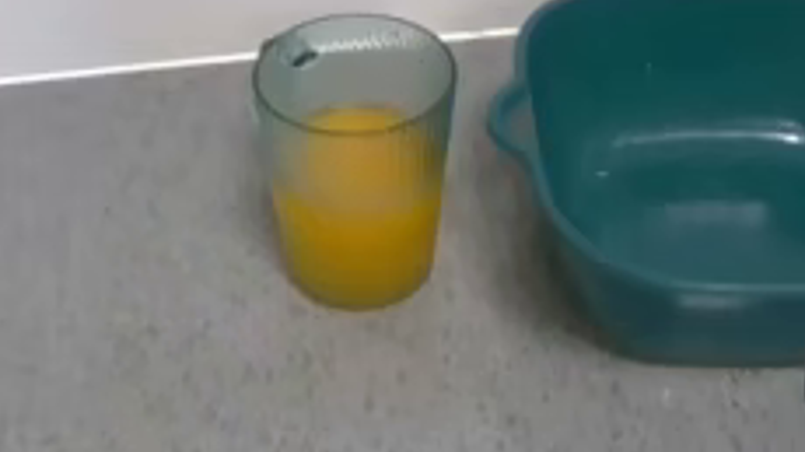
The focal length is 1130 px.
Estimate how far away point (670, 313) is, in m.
0.433
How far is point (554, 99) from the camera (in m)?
0.542
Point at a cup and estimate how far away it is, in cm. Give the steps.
Location: (355, 71)
Edge pixels: (353, 15), (353, 306)
Size in pixels = 306 - 15 = 291 px
Physical size: about 12.7 cm
Distance = focal length * physical size / size in pixels = 1130 * 12.7 / 291 = 49.3 cm
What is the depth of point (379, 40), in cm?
49.4
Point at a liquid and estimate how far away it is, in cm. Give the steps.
Location: (355, 190)
Edge pixels: (278, 206), (439, 206)
Size in pixels = 439 - 278 = 161 px
Physical size: about 6.9 cm
Distance = focal length * physical size / size in pixels = 1130 * 6.9 / 161 = 48.4 cm
